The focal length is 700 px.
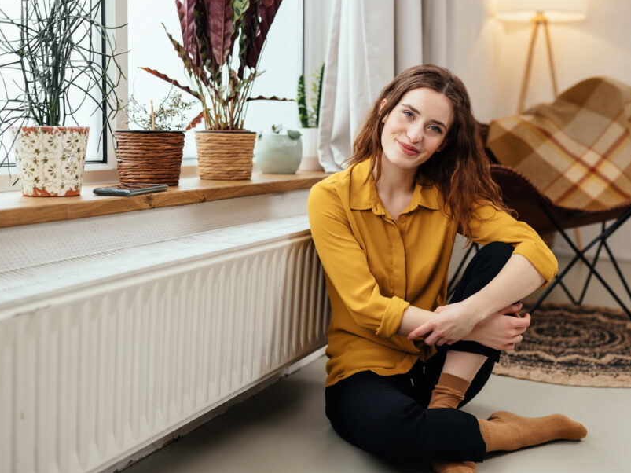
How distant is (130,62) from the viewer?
1832 mm

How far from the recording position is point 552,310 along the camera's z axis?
2.76 m

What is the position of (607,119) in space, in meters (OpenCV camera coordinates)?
(1.26, -0.50, 2.94)

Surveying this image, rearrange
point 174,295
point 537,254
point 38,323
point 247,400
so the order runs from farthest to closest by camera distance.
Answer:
point 247,400 > point 537,254 > point 174,295 > point 38,323

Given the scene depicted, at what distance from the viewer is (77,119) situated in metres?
1.69

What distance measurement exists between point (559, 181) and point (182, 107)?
175 cm

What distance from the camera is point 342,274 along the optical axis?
1.52 m

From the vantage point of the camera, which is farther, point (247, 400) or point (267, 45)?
point (267, 45)

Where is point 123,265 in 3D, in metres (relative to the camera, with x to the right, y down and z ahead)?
(-0.33, 0.05, 1.23)

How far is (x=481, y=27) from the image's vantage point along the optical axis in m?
3.46

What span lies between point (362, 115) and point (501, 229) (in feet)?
2.56

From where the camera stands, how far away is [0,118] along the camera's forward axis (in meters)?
1.37

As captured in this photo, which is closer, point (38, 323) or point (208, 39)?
point (38, 323)

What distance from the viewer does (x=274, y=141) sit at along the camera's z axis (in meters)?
2.07

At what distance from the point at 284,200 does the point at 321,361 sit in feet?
1.78

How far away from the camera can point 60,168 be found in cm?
133

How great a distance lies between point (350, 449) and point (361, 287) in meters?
0.38

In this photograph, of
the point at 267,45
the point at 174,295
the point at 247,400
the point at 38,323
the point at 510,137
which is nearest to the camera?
the point at 38,323

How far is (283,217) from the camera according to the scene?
79.8 inches

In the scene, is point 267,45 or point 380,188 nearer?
point 380,188

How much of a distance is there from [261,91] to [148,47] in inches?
23.5

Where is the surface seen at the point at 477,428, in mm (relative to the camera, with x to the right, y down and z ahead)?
(339, 403, 1451)

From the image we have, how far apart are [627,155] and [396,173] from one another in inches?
64.8
